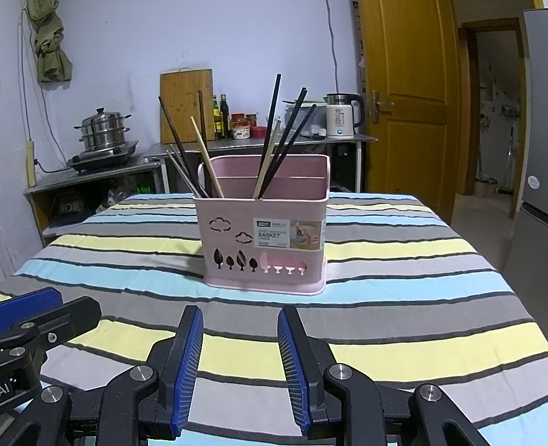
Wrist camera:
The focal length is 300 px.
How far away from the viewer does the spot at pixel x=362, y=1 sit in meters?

Around 1.33 metres.

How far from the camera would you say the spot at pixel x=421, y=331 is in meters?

Around 0.26 metres.

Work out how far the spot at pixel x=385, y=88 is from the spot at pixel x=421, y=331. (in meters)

Around 1.65 metres.

